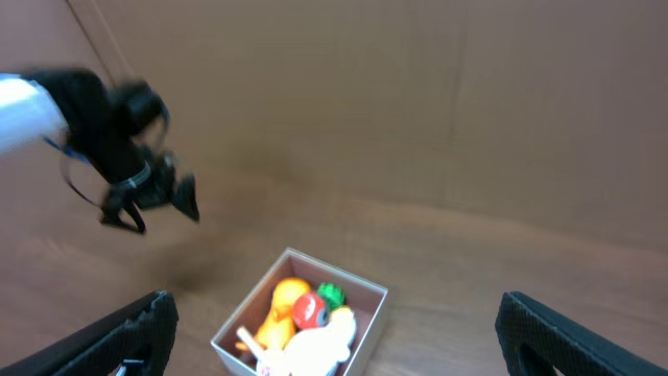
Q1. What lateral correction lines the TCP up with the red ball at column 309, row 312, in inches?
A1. Roughly 1.4 inches left.

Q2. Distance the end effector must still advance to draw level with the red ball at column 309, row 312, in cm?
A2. 31.5 centimeters ahead.

